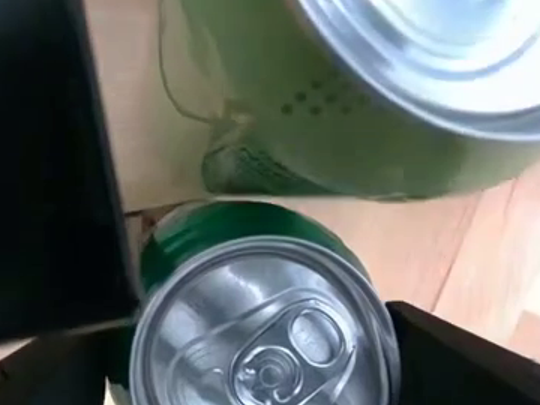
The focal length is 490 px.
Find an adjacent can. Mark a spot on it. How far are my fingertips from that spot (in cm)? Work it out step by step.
Where the fingertips would meet: pixel (256, 319), depth: about 10.9 cm
Adjacent can: pixel (260, 389), depth: about 8.9 cm
Ahead = object depth - fingertip depth = 8.9 - 10.9 = -2.0 cm
Right of the fingertips: about -0.1 cm
Down from the fingertips: about 0.9 cm
Straight-line distance = sqrt(ahead^2 + right^2 + down^2) = sqrt((-2.0)^2 + (-0.1)^2 + 0.9^2) = 2.2 cm
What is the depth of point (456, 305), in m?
0.234
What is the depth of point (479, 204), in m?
0.230
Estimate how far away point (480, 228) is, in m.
0.232
